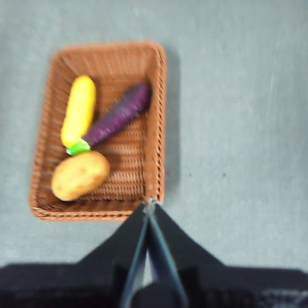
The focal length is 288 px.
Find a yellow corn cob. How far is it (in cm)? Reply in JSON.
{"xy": [79, 110], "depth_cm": 46.6}
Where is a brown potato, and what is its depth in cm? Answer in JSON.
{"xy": [80, 175], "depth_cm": 41.0}
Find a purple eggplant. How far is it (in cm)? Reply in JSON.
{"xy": [116, 118], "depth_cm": 45.0}
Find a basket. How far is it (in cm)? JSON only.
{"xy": [157, 141], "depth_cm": 42.3}
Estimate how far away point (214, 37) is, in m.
0.537
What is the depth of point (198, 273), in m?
0.057
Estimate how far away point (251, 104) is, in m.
0.488
